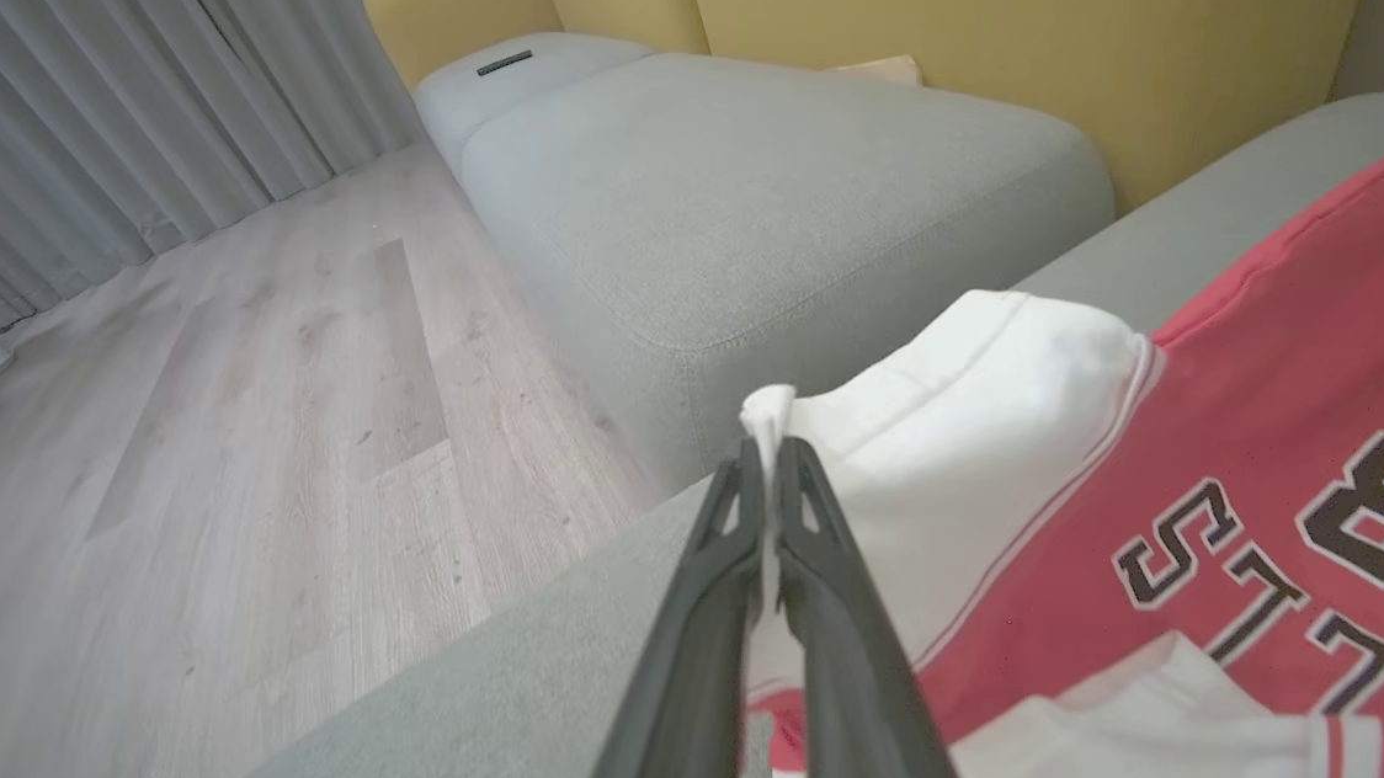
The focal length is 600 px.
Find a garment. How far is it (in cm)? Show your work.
Pixel: (1153, 745)
Endpoints: (981, 727), (1379, 727)
Apparent span = 1379 − 981 = 398 px
Physical span ≈ 11.4 cm
Depth = focal length × physical span / apparent span = 600 × 11.4 / 398 = 17.2 cm
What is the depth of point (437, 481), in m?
0.982
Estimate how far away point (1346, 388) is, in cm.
23.8
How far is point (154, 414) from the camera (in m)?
1.420
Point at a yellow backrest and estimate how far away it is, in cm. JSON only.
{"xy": [1164, 37], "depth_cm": 57.7}
